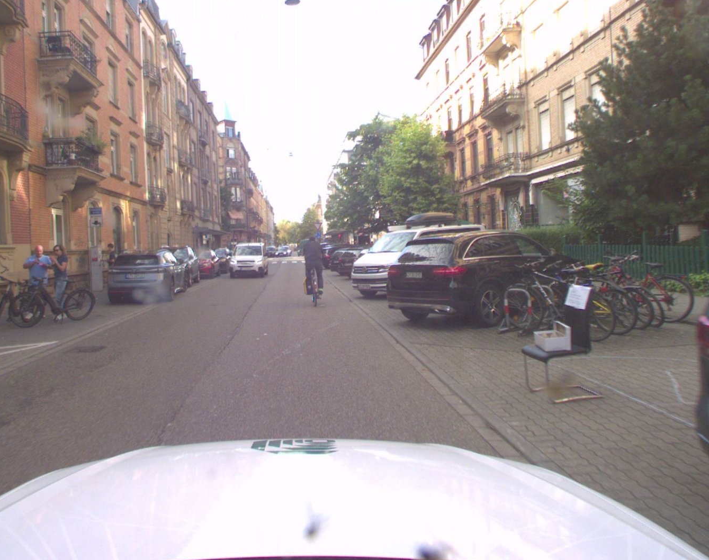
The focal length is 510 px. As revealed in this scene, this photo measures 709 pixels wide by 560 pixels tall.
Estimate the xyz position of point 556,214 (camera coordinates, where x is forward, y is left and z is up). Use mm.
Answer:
(25941, -9483, 3182)

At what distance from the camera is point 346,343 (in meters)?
8.15

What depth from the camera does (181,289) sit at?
54.9 feet

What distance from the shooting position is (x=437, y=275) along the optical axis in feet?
29.4

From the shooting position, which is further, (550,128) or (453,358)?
(550,128)

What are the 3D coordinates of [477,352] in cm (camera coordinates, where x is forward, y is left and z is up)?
(720, -159, -93)

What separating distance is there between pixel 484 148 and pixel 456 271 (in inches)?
998

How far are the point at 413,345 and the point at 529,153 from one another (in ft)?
69.0

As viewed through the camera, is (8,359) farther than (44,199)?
No

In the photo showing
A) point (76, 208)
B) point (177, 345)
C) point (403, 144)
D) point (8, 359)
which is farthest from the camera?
point (403, 144)

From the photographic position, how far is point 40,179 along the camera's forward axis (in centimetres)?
1495

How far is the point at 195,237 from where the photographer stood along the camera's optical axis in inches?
1581

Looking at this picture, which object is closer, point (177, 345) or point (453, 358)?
point (453, 358)

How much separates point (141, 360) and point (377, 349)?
3348 millimetres

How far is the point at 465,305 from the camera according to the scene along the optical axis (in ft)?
28.9

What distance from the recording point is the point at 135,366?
21.5 ft

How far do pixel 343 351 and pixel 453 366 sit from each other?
1605mm

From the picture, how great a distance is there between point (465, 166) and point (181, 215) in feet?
66.9

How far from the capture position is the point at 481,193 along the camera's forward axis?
33220 mm

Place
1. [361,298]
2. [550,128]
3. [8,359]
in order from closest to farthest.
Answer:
[8,359] < [361,298] < [550,128]

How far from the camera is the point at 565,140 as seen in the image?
2340cm

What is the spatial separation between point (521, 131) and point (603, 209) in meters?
12.9

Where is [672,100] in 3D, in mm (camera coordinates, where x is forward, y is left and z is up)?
(11378, -6494, 3707)
